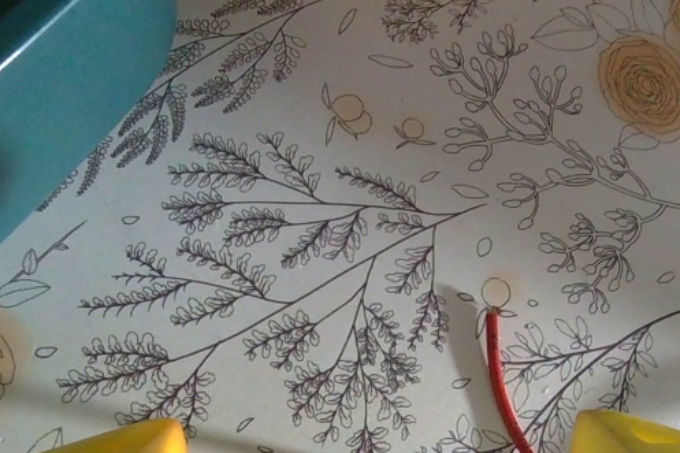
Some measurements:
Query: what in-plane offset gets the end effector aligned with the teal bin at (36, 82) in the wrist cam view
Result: 0.057 m to the left, 0.058 m up
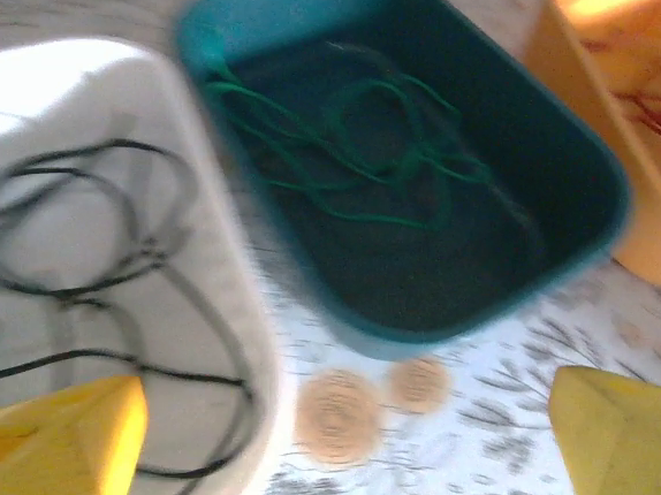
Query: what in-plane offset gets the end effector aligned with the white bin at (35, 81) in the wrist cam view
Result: 0.165 m to the left, 0.040 m up
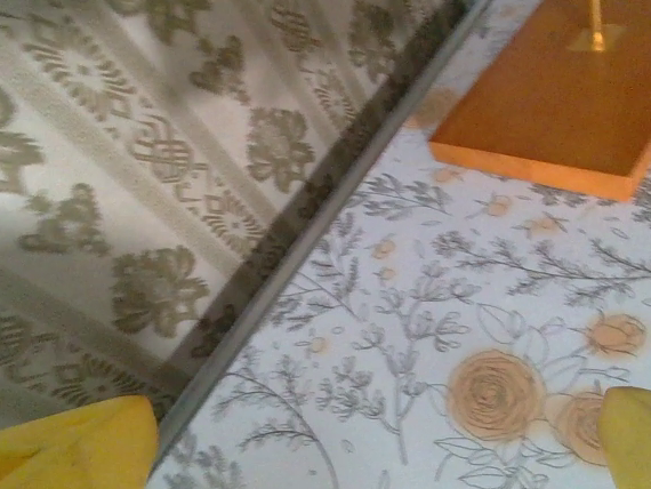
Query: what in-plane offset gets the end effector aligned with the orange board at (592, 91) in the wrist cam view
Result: 0.123 m to the right, 0.045 m up
